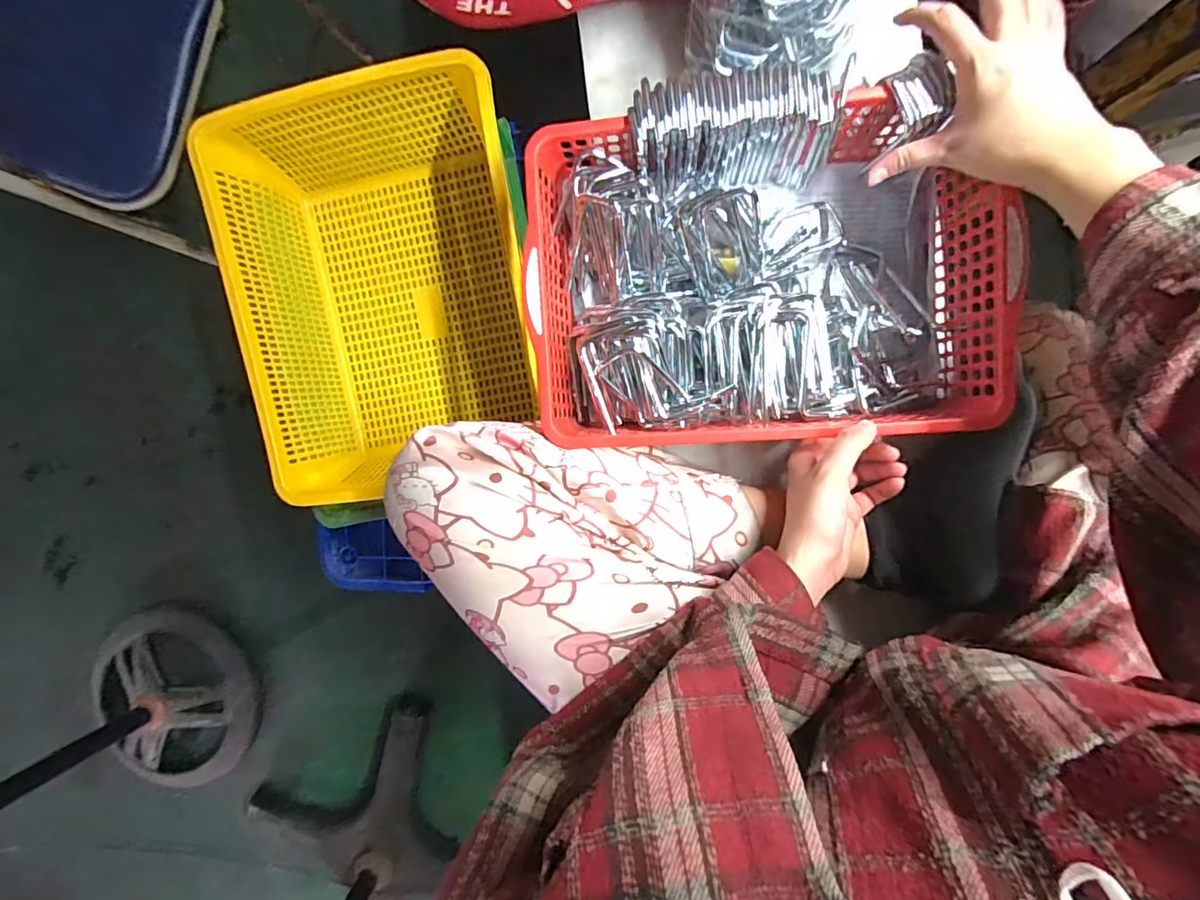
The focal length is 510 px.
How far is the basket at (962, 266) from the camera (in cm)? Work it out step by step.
Endpoints: (523, 266), (1029, 266)
True size ≈ 43.2 cm
Apparent size = 1029 − 523 = 506 px
Distance = focal length × true size ÷ apparent size = 510 × 43.2 ÷ 506 = 43.5 cm
